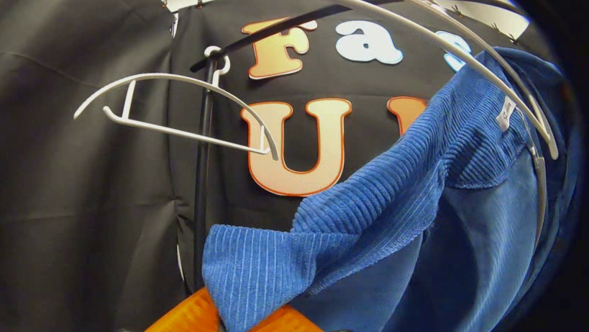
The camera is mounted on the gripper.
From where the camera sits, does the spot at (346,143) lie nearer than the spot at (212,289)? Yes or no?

No.

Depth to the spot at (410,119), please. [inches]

22.6 inches.

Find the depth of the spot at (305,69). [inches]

25.1 inches.

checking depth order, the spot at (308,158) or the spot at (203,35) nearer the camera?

The spot at (308,158).

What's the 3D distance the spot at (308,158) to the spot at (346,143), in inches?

4.4 inches.

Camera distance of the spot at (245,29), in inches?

27.0 inches.

